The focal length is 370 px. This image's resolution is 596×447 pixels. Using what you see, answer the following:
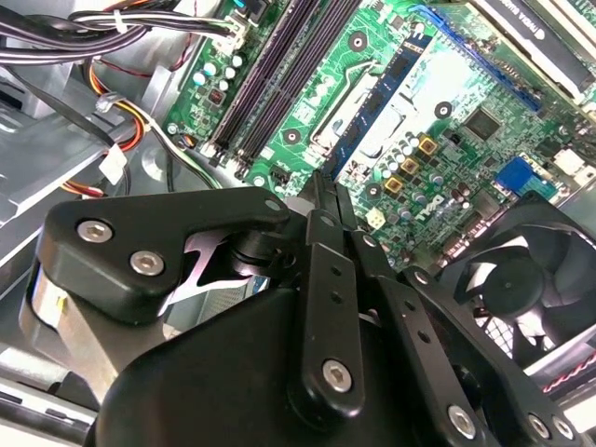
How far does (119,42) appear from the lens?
7.55 inches

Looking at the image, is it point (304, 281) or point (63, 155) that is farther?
point (63, 155)

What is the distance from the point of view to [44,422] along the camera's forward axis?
18.6cm

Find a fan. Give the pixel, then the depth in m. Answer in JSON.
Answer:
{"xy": [532, 270], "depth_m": 0.198}

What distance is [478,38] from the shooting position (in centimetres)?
19.1

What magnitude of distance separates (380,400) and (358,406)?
0.01 m

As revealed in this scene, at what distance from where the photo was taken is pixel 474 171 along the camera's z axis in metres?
0.28

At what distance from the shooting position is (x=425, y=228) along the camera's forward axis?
0.991 ft

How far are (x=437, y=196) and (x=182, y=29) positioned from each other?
0.21 meters

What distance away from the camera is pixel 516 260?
0.687 ft

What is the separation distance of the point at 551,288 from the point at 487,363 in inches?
5.05

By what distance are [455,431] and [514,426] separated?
0.083ft

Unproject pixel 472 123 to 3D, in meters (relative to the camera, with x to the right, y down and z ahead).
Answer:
(0.123, -0.069, 0.256)

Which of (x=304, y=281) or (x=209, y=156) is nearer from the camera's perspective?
(x=304, y=281)

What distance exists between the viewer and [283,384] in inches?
2.58

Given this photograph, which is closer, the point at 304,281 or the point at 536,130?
the point at 304,281

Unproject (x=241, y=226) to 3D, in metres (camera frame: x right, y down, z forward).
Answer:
(-0.015, 0.002, 0.103)

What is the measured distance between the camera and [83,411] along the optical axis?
0.611 ft
